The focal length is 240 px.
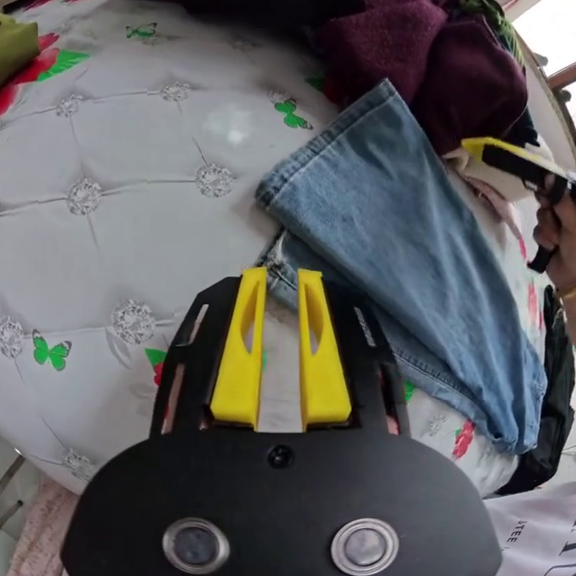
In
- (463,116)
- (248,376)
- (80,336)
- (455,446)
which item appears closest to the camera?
(248,376)

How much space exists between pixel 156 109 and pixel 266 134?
11.3 cm

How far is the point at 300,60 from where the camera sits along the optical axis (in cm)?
23.7

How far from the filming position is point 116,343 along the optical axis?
14.7cm

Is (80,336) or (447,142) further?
(447,142)

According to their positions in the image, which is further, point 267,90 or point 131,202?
point 267,90

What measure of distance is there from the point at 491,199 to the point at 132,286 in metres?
0.581

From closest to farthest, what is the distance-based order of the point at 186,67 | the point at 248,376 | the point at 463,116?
the point at 248,376, the point at 186,67, the point at 463,116

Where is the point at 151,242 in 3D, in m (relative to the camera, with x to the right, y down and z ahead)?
(-0.105, -0.034, 0.163)

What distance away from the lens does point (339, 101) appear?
0.248m

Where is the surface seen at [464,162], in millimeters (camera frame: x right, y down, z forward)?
(300, -205, 301)

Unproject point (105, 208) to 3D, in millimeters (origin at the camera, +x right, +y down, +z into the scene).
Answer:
(-145, -60, 149)

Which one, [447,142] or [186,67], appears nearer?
[186,67]

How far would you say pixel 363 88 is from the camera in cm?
21.0

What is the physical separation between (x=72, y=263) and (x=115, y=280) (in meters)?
0.040

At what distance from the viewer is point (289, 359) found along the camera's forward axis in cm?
19.7

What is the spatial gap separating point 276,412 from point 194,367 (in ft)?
0.463

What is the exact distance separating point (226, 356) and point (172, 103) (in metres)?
0.240

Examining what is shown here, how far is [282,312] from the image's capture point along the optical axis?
0.199 meters

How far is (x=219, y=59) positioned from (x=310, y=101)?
124 mm

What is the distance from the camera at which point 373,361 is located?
0.077 metres

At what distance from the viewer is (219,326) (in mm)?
87

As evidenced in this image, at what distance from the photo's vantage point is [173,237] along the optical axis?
17.0 cm
